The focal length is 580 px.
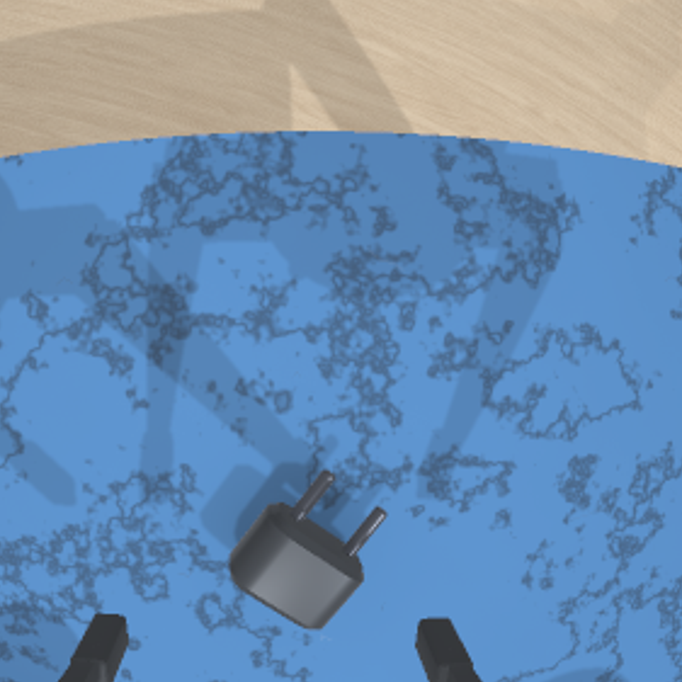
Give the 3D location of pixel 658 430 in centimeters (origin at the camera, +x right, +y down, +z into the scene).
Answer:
(11.4, 2.9, 18.4)

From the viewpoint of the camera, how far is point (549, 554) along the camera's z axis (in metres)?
0.180

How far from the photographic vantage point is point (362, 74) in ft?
2.913

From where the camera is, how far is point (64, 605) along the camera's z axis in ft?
0.517

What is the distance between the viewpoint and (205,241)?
0.159 meters

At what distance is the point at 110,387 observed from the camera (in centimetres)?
15.7

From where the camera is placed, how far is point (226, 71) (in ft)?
2.812

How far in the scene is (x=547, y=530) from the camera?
0.179 meters

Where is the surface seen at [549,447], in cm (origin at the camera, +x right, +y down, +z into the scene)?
(6.8, 3.3, 17.7)

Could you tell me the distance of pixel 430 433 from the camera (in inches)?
6.74
